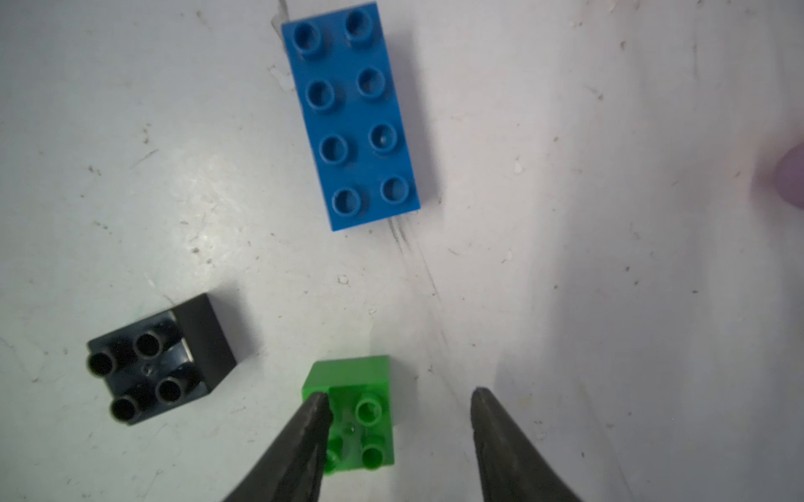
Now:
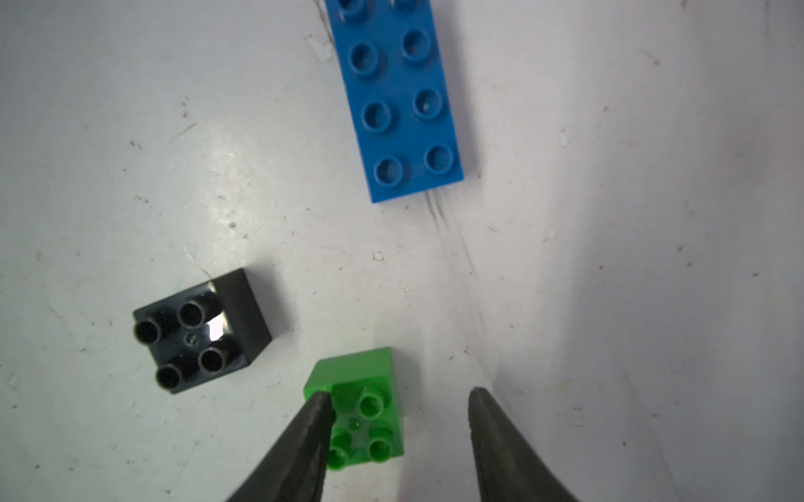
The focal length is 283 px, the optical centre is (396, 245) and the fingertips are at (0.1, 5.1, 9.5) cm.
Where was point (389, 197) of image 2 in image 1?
[348, 226]
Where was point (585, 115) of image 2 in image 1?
[537, 144]
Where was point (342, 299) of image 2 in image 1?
[308, 322]
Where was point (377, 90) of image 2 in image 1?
[335, 125]
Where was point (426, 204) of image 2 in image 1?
[388, 228]
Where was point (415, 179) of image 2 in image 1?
[373, 208]
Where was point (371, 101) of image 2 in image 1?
[329, 135]
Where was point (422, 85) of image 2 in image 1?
[377, 121]
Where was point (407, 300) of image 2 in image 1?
[372, 322]
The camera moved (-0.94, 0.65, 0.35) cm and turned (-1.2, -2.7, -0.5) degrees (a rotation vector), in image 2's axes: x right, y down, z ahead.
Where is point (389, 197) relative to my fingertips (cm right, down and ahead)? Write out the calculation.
Match in image 1: (348, 226)
Lens distortion: small
Without the rotation = (348, 226) rotated by (1.2, 2.7, 0.5) degrees = (362, 220)
Disparity in x = 362 - 389 = -27 px
Pixels from centre = 362 - 396 = -34 px
Depth = (focal length × move right - pixels from centre × move ahead) / disparity = (283 × (-0.94) - (-34) × 0.35) / (-27) = (-266.02 - (-11.9)) / (-27) = -254.12 / (-27) = 9.4 cm
Right of the camera = (x - centre x) × depth / focal length = (389 - 396) × 9.4 / 283 = -0.2 cm
Down from the camera = (y - centre y) × depth / focal length = (197 - 245) × 9.4 / 283 = -1.6 cm
Offset = (right, down, depth) - fingertips = (-0.2, -1.6, 9.4) - (0.1, 5.1, 9.5) = (-0.3, -6.7, -0.1) cm
Between the fingers? no
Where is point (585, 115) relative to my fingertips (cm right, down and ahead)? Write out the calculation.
Match in image 1: (537, 144)
Lens distortion: small
Without the rotation = (537, 144) rotated by (1.2, 2.7, 0.5) degrees = (556, 136)
Disparity in x = 556 - 585 = -29 px
Pixels from centre = 556 - 396 = 160 px
Depth = (focal length × move right - pixels from centre × move ahead) / disparity = (283 × (-0.94) - 160 × 0.35) / (-29) = (-266.02 - 56) / (-29) = -322.02 / (-29) = 11.1 cm
Right of the camera ≈ 7.4 cm
Down from the camera ≈ -4.8 cm
Offset = (right, down, depth) - fingertips = (7.4, -4.8, 11.1) - (0.1, 5.1, 9.5) = (7.3, -9.9, 1.6) cm
Between the fingers? no
